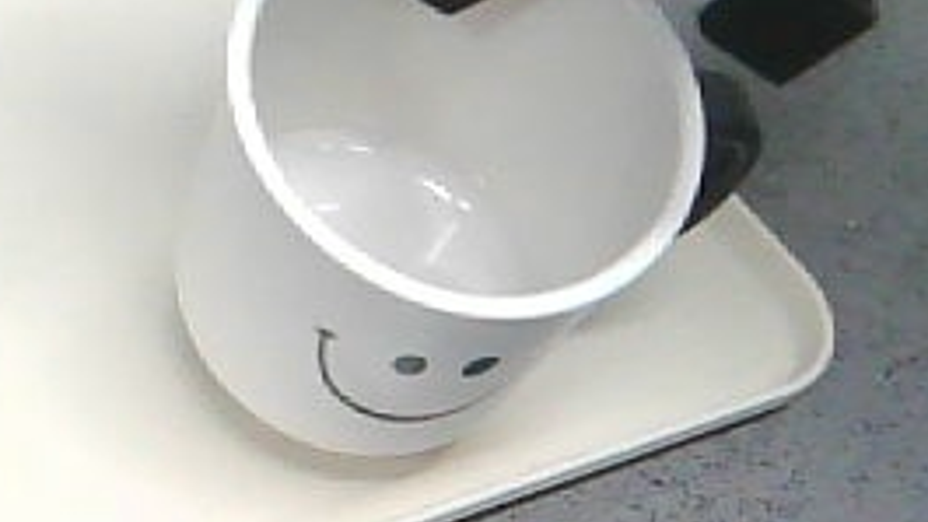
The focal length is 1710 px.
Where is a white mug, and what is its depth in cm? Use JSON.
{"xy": [432, 187], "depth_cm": 40.0}
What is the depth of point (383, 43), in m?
0.38
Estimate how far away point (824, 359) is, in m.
0.45
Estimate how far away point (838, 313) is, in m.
0.48
